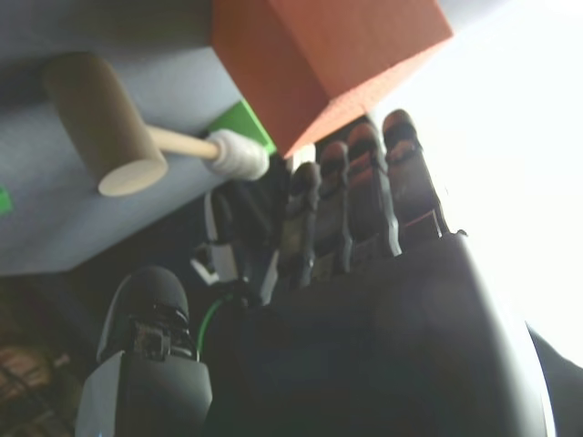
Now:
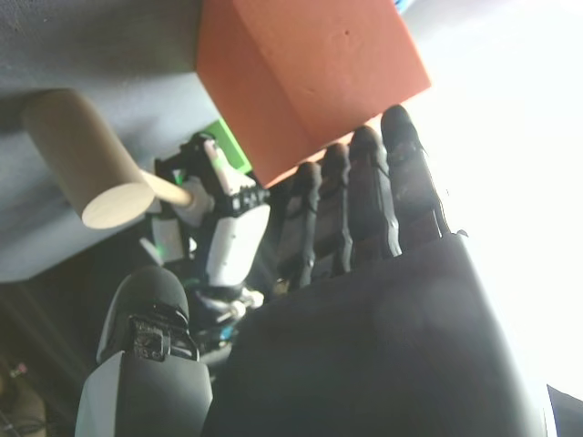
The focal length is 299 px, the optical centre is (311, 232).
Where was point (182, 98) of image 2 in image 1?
[200, 76]
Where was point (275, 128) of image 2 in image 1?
[290, 87]
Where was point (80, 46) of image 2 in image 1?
[99, 15]
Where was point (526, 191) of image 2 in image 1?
[563, 163]
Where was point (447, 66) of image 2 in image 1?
[472, 36]
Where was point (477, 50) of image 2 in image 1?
[504, 16]
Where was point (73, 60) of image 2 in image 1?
[93, 30]
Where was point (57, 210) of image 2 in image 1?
[91, 198]
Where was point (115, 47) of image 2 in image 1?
[131, 16]
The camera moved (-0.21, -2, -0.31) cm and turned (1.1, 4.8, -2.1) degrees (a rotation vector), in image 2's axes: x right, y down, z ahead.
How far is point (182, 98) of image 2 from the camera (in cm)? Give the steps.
In image 1: (200, 76)
Lens distortion: small
Corrected for the turn = (200, 76) rotated by (-1.1, -4.8, 2.1) degrees = (178, 73)
Parallax in y = 73 − 98 = -25 px
Pixels from centre = 73 − 232 = -159 px
Depth = (focal length × move down − pixels from centre × move ahead) ÷ parallax = (299 × (-2) − (-159) × (-0.31)) ÷ (-25) = (-598 − 49.29) ÷ (-25) = -647.29 ÷ (-25) = 25.9 cm
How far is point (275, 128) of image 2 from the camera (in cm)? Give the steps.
In image 1: (290, 87)
Lens distortion: small
Corrected for the turn = (290, 87) rotated by (-1.1, -4.8, 2.1) degrees = (270, 92)
Parallax in y = 92 − 128 = -36 px
Pixels from centre = 92 − 232 = -140 px
Depth = (focal length × move down − pixels from centre × move ahead) ÷ parallax = (299 × (-2) − (-140) × (-0.31)) ÷ (-36) = (-598 − 43.4) ÷ (-36) = -641.4 ÷ (-36) = 17.8 cm
